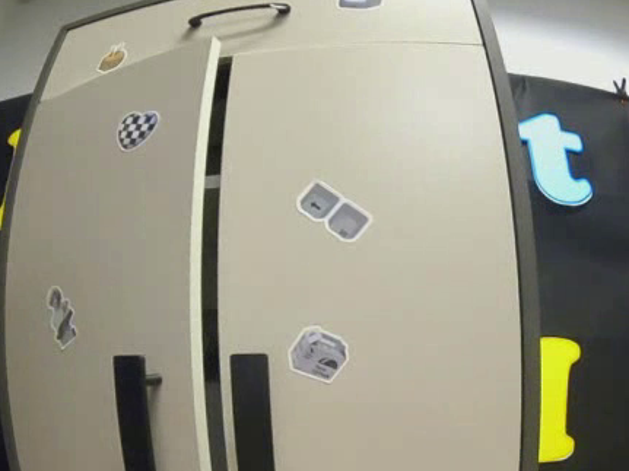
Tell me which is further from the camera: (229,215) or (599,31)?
(599,31)

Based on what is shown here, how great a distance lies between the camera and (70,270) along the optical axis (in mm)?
356

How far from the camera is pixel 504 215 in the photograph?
1.226 ft

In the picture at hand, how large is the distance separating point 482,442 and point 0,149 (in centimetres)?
119.3

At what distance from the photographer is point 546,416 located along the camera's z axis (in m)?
0.868

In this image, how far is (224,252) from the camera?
1.226 feet

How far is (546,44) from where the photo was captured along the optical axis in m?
1.200

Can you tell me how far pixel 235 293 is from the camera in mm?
363

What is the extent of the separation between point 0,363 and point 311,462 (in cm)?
32.6

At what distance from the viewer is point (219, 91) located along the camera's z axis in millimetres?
429

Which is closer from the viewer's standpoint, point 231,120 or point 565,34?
point 231,120

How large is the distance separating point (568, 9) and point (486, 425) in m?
1.625

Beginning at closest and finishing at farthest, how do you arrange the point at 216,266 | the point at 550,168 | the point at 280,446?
the point at 280,446 → the point at 216,266 → the point at 550,168

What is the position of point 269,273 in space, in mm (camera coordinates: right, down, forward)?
(-36, 33, 367)

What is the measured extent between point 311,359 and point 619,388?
36.68 inches

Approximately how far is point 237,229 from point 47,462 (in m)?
0.301

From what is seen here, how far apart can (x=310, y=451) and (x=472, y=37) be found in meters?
0.478

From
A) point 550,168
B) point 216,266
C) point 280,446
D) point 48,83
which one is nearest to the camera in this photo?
point 280,446

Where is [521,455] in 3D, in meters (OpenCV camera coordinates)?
(0.171, 0.200, 0.314)

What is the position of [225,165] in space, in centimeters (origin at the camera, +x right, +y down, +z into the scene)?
(-7.7, -7.1, 39.7)

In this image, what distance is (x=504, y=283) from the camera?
0.357 m

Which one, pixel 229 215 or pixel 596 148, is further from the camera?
pixel 596 148

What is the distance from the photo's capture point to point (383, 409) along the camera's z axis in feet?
1.090
